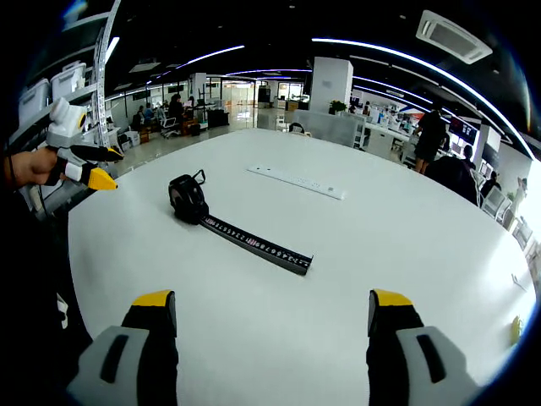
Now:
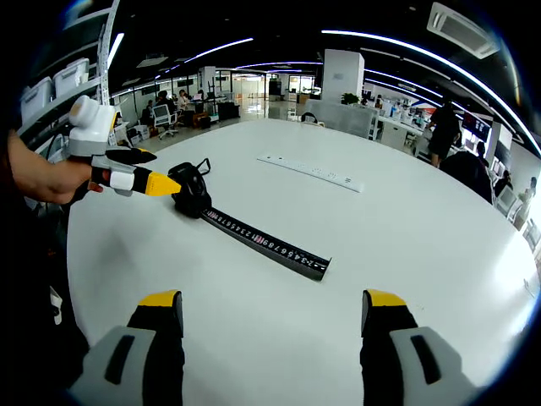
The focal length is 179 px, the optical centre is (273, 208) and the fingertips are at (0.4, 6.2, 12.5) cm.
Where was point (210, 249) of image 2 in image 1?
[207, 253]
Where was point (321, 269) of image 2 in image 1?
[304, 265]
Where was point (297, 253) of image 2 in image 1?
[285, 252]
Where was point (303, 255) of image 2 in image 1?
[290, 254]
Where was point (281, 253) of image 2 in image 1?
[271, 253]
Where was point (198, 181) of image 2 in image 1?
[197, 192]
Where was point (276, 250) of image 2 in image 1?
[267, 251]
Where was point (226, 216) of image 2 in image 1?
[222, 222]
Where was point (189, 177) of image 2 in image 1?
[190, 188]
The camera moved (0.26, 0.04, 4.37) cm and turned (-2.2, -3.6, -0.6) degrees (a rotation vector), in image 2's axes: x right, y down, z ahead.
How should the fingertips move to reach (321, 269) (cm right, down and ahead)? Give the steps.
Match in image 1: (304, 265)
Lens distortion: small
With the camera's turn undone = (304, 265) rotated by (2.2, 3.6, 0.6) degrees = (315, 259)
Disparity in y = 259 − 269 = -10 px
Pixels from centre = 259 − 208 = 51 px
Depth = (focal length × move down − pixels from centre × move ahead) / disparity = (179 × 0.04 − 51 × 4.37) / (-10) = (7.16 − 222.87) / (-10) = -215.71 / (-10) = 21.6 cm
Right of the camera ≈ 6.1 cm
Down from the camera ≈ 7.9 cm
From the fingertips = (right, down, depth) − fingertips = (6.1, 7.9, 21.6) − (0.4, 6.2, 12.5) = (5.7, 1.7, 9.1) cm
Between the fingers? no
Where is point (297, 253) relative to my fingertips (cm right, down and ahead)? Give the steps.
Match in image 1: (285, 252)
Lens distortion: small
With the camera's turn undone = (285, 252) rotated by (2.2, 3.6, 0.6) degrees = (296, 245)
Disparity in y = 245 − 253 = -8 px, too small to triangulate
Depth ≈ 22.9 cm
Right of the camera ≈ 3.2 cm
Down from the camera ≈ 5.9 cm
From the fingertips = (right, down, depth) − fingertips = (3.2, 5.9, 22.9) − (0.4, 6.2, 12.5) = (2.8, -0.3, 10.4) cm
Between the fingers? no
